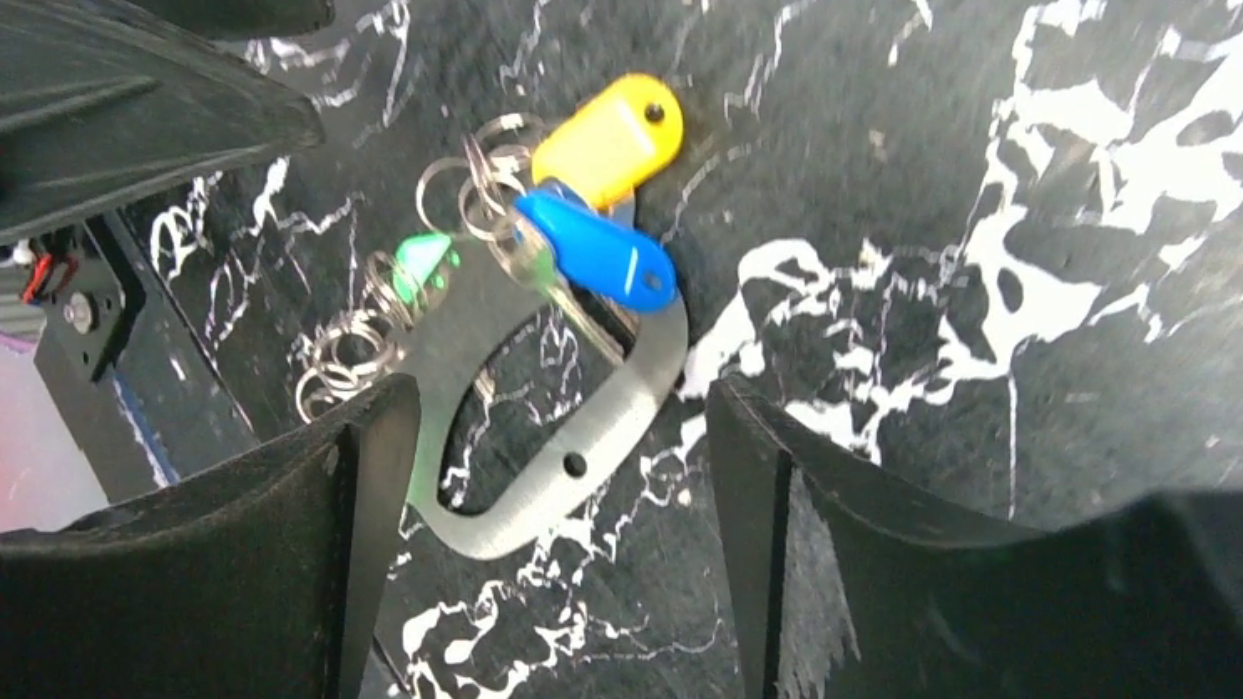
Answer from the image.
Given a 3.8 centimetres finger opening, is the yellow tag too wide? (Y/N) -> N
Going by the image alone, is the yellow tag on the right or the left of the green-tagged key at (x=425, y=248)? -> right
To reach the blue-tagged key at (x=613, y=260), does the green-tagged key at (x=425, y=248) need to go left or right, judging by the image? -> right
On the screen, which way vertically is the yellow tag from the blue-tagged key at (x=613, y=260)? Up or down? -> up
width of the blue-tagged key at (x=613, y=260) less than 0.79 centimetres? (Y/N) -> N
